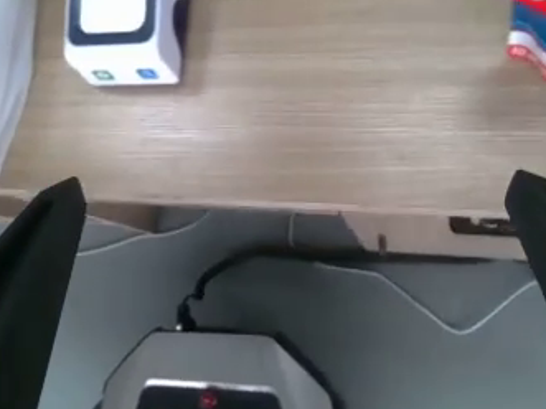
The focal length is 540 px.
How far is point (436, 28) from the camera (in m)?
0.446
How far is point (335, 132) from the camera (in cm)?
45.4
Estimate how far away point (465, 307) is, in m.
1.084
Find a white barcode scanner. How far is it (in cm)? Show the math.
Location: (124, 9)
Endpoints: (67, 7), (187, 14)
Span in pixels = sqrt((187 - 67)^2 + (14 - 7)^2) = 120 px
Physical span: about 10.6 cm
Depth = focal length * physical span / span in pixels = 540 * 10.6 / 120 = 47.7 cm
